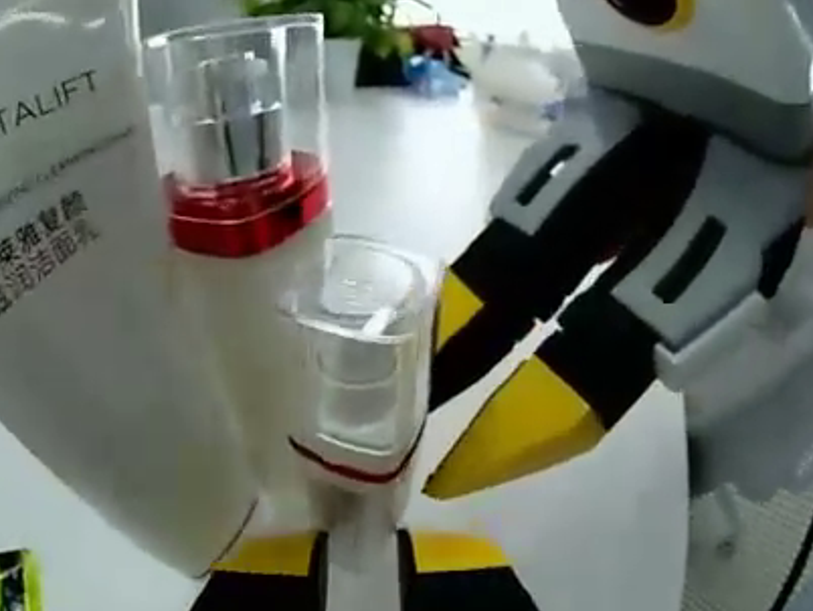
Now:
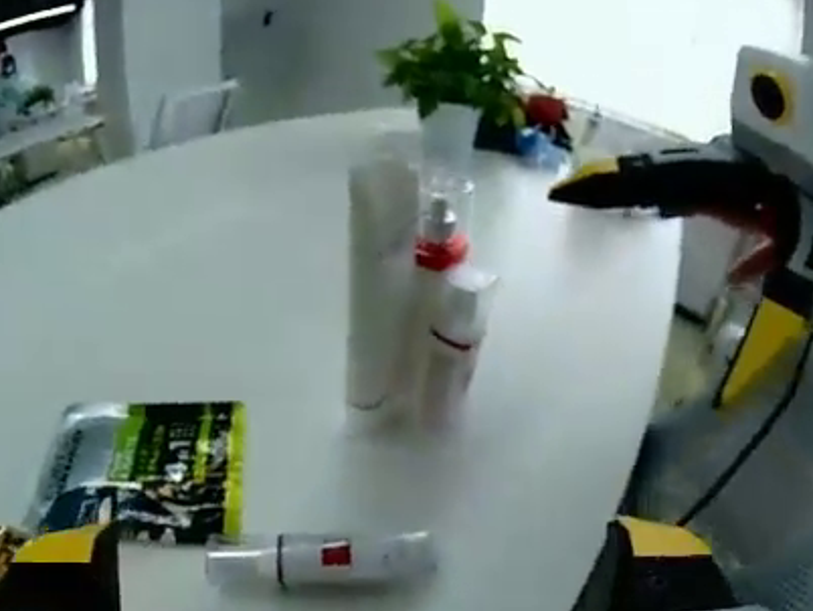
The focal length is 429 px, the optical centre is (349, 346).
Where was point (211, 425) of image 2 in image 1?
[1, 594]
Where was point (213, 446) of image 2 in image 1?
out of view
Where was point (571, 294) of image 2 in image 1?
hidden
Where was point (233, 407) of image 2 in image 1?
[21, 557]
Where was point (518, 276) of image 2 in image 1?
[440, 226]
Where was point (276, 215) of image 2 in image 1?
hidden
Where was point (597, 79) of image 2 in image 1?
[484, 8]
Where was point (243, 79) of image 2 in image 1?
hidden
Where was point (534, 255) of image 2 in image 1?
[455, 194]
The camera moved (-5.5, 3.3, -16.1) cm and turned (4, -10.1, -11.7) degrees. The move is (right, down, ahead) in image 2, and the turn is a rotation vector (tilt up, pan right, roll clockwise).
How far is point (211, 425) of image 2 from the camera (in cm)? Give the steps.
In image 1: (1, 594)
Lens distortion: too large to triangulate
Depth by eye ≈ 30.1 cm
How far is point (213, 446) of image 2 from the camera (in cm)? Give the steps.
In image 1: out of view, so can't triangulate
Depth by eye ≈ 28.7 cm
